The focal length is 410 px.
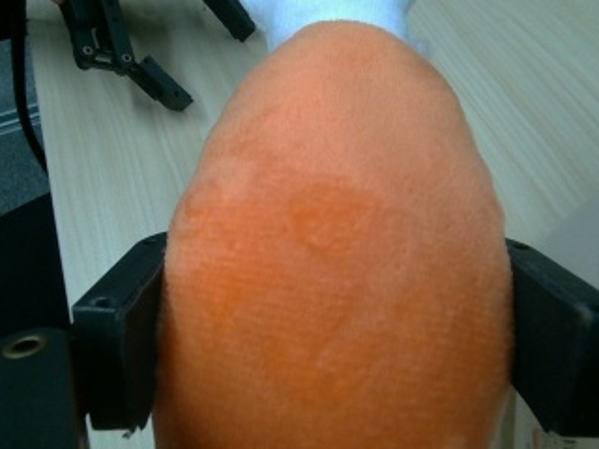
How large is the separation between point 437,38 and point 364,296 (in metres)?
0.317

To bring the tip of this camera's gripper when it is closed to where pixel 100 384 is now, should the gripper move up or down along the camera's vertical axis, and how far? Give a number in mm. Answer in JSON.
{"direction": "down", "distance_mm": 17}

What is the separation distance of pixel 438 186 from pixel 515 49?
309 millimetres

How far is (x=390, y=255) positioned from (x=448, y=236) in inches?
0.45

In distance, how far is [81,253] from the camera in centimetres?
24.7

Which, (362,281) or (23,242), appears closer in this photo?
(362,281)

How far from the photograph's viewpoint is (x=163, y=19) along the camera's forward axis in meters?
0.337

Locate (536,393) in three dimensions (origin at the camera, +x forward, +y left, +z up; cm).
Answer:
(7.3, -4.2, -3.0)

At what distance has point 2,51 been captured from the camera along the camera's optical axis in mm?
1306

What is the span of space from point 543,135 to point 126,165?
28.4 centimetres

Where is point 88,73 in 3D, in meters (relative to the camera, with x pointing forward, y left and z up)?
(0.314, 0.166, 0.119)

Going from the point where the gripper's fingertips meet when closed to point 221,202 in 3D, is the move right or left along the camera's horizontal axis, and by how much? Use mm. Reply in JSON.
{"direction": "left", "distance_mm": 18}

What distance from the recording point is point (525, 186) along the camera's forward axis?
26.1 centimetres

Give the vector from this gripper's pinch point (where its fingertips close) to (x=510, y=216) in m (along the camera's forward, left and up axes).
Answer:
(0.140, -0.124, 0.014)

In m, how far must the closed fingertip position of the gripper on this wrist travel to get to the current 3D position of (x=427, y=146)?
0.050

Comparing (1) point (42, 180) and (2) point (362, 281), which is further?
(1) point (42, 180)

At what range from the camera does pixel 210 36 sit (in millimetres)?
328

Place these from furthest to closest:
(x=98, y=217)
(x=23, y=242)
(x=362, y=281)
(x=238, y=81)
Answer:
1. (x=23, y=242)
2. (x=238, y=81)
3. (x=98, y=217)
4. (x=362, y=281)

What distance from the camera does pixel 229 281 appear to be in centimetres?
6.3

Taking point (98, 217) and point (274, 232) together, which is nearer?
point (274, 232)

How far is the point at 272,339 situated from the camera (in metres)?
0.061

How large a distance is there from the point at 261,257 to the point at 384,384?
0.085ft

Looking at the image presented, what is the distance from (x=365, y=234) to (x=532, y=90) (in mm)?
297

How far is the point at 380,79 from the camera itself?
0.244ft

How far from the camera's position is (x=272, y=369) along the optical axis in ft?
0.198

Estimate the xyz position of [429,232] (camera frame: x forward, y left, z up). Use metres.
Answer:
(0.064, -0.020, -0.001)

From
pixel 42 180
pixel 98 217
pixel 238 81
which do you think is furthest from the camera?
pixel 42 180
